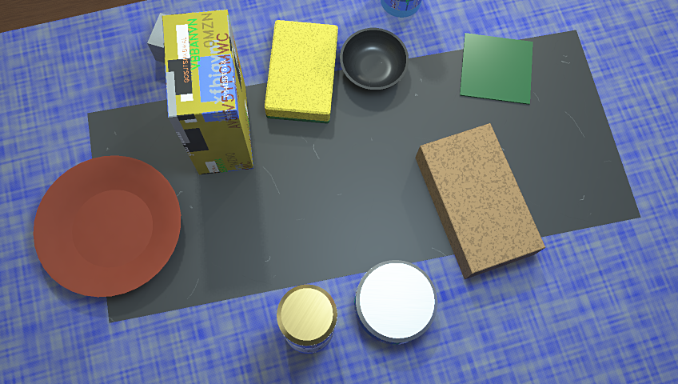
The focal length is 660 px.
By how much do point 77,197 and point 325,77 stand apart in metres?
0.306

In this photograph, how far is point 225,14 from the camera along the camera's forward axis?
620 mm

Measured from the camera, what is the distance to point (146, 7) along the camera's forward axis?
0.806 meters

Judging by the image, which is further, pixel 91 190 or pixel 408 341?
pixel 91 190

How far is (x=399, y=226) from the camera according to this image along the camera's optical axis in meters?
0.736

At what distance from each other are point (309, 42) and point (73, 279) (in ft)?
1.207

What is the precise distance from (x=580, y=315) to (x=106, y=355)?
50.5cm

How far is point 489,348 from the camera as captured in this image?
0.701m

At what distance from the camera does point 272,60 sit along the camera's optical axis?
758 mm

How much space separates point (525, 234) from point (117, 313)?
1.445 feet

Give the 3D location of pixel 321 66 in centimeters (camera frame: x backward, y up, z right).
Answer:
(-75.8, 14.4, -2.0)

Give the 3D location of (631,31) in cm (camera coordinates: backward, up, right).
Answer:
(-81.8, 19.9, 36.3)

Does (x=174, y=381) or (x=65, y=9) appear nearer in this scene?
(x=174, y=381)

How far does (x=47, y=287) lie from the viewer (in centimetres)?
70.4

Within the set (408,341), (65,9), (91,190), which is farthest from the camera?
(65,9)

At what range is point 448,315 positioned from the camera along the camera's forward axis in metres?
0.709

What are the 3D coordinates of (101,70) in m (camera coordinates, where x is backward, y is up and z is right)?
(-0.780, 0.143, -0.280)

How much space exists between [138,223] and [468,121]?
39.3 centimetres

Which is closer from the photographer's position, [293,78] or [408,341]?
[408,341]

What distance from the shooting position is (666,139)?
0.777 m

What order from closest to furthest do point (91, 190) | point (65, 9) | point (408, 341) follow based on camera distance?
point (408, 341) → point (91, 190) → point (65, 9)

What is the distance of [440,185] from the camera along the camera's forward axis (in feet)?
2.327

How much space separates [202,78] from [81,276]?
0.853 feet
